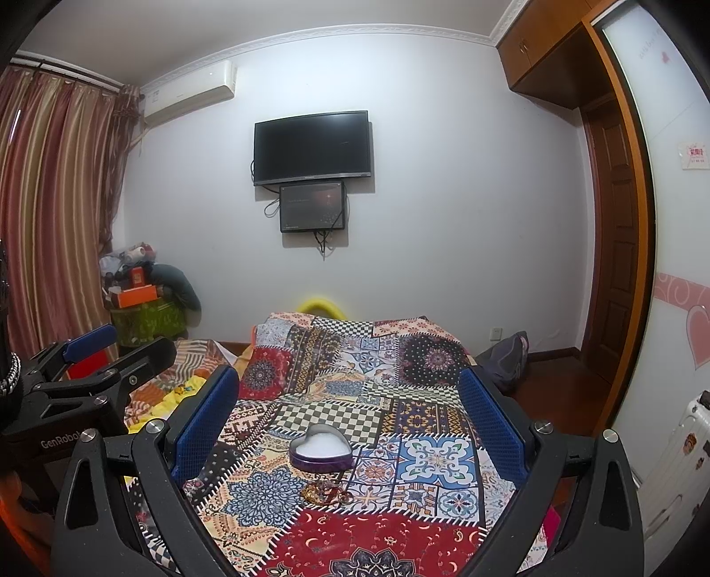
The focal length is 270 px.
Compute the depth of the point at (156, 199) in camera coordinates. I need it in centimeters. Estimated at 168.5 centimeters.
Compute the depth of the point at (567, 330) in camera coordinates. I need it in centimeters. Estimated at 163.8 centimeters.
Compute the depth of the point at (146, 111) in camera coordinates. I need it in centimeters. Estimated at 140.6 centimeters.
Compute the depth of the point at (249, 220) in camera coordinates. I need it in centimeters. Estimated at 167.6 centimeters.
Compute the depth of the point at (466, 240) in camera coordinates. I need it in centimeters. Estimated at 158.5 centimeters.
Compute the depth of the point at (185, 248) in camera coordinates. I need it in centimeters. Estimated at 174.7 centimeters.
